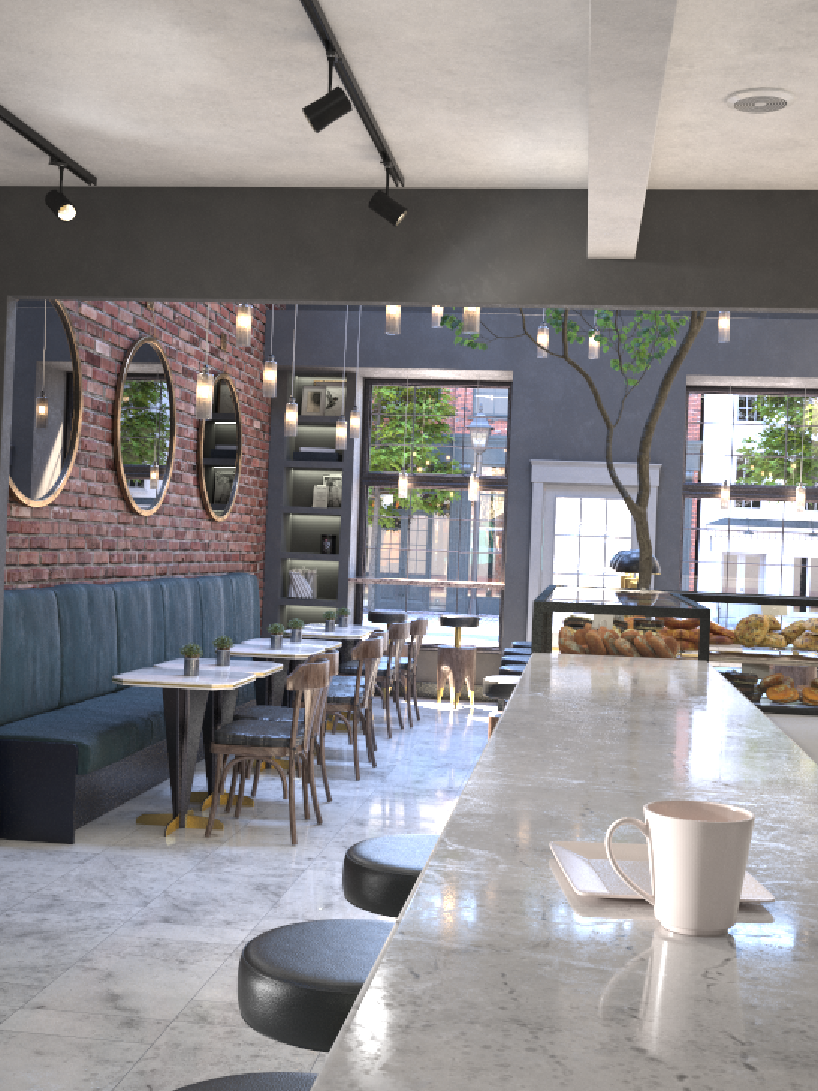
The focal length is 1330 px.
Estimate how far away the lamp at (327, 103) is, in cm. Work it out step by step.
Endpoints: (327, 55), (348, 113)
Physical size ≈ 19.1 cm
Size in pixels = √((348 − 327)² + (113 − 55)²) = 62 px
Depth = focal length × physical size ÷ size in pixels = 1330 × 19.1 ÷ 62 = 409.7 cm
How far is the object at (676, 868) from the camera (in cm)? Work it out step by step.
Endpoints: (552, 853), (749, 853)
Physical size ≈ 17.7 cm
Size in pixels = 749 − 552 = 197 px
Depth = focal length × physical size ÷ size in pixels = 1330 × 17.7 ÷ 197 = 119.5 cm
